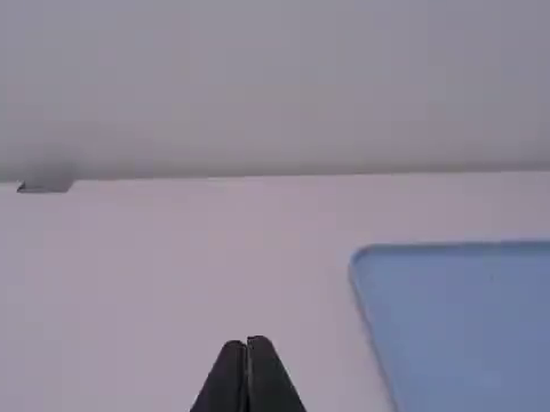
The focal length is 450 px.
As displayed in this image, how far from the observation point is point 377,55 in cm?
55.1

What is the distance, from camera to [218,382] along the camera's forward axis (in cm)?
7.2

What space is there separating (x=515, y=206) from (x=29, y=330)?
0.53m

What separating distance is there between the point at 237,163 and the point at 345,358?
0.33 metres

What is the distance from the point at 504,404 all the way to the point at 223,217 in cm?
31.2

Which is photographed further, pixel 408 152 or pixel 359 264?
pixel 408 152

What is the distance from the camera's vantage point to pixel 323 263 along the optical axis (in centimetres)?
44.2

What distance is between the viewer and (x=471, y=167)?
64.3 centimetres

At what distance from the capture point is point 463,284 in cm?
42.1

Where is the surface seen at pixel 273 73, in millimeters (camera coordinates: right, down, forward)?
(-2, -163, 551)

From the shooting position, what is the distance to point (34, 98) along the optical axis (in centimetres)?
53.8

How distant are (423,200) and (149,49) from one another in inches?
14.80

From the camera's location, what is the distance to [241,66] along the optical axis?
54.3 cm

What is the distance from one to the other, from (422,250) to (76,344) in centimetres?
33.2

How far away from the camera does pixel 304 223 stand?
19.78 inches

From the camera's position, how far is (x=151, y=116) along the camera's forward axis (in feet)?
1.85

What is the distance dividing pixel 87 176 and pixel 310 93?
1.047ft

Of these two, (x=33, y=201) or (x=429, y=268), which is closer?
(x=429, y=268)

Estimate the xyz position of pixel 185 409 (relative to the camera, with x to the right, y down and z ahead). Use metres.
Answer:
(-0.061, 0.138, 0.302)

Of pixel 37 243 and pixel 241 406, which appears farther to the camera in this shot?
pixel 37 243

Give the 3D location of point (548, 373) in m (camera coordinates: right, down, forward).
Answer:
(0.199, 0.122, 0.339)

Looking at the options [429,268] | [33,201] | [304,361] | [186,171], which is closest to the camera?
[304,361]

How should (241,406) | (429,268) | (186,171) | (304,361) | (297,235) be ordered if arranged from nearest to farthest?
(241,406) → (304,361) → (429,268) → (297,235) → (186,171)
